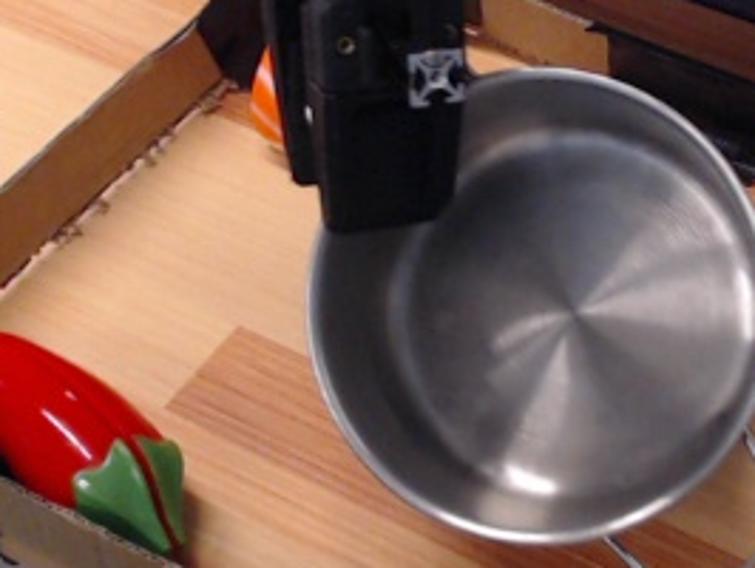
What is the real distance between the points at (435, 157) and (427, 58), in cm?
4.6
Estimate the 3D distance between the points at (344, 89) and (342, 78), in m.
0.002
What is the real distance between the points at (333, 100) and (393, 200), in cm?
3.0
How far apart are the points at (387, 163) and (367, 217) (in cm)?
1.2
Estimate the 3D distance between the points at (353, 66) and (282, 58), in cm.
4.4
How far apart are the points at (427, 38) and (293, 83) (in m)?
0.068
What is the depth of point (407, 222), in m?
0.352
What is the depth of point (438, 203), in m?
0.352
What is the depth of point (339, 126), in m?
0.330
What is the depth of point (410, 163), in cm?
34.7
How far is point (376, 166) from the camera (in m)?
0.344
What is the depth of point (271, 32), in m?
0.363
